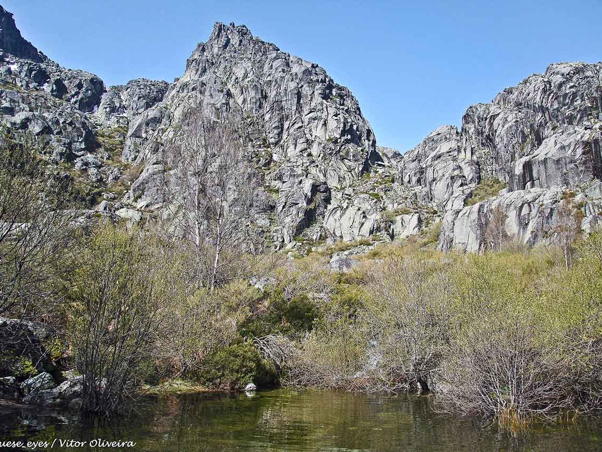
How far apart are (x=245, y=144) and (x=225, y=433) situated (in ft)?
69.1

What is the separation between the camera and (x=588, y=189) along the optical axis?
217 feet

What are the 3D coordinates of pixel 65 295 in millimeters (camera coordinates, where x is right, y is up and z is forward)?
(-9028, -2664, 16068)

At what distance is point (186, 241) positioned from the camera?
27278 mm

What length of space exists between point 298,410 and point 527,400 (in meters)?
8.02

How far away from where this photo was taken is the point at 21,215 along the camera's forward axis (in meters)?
12.9

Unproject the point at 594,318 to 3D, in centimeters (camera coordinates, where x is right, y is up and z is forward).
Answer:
(1003, -315, 1440)

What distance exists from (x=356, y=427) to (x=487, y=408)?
4691mm

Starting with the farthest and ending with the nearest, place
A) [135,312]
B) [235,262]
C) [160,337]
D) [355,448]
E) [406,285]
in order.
[235,262] > [406,285] > [160,337] > [135,312] > [355,448]

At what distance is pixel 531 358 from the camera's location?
45.2 ft

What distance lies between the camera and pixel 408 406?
56.1 ft

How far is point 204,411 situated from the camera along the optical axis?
15530 millimetres

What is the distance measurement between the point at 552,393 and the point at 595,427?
4.73 ft

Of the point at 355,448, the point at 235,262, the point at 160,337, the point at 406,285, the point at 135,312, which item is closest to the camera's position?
the point at 355,448

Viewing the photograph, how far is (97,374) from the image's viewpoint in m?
13.0

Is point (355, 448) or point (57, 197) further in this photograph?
point (57, 197)

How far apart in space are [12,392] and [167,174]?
1649cm

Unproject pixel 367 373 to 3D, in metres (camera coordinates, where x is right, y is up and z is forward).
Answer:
(3.32, -7.33, 20.91)

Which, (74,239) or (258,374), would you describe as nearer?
(74,239)

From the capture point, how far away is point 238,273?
27.6 metres

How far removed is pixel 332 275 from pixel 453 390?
21842mm

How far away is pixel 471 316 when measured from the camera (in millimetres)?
17580
